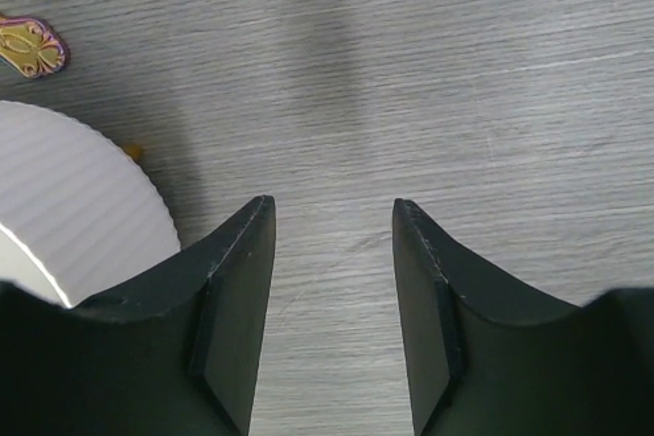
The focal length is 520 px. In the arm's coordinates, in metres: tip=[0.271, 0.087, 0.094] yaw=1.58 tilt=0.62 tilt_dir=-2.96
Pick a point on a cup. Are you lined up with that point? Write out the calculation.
Cup: at (35, 186)
Where the gripper would land if lowered vertically: (356, 139)
Error right in the picture ≈ -0.096 m
Error up in the picture ≈ 0.000 m
Picture right, in the arm's axes = (cos(yaw), sin(yaw)) = (cos(1.58), sin(1.58)) = (-0.009, 1.000)
Picture up, in the arm's axes = (-sin(yaw), cos(yaw)) = (-1.000, -0.009)
Move = error right · picture right + error up · picture up = -0.096 · (-0.009, 1.000) + 0.000 · (-1.000, -0.009) = (0.001, -0.096) m
New position = tip + move = (0.271, 0.087) + (0.001, -0.096) = (0.272, -0.009) m
Length of the move = √(0.001² + (-0.096)²) = 0.096 m
Lined up (within 0.02 m)? 0.096 ≥ 0.02, so no
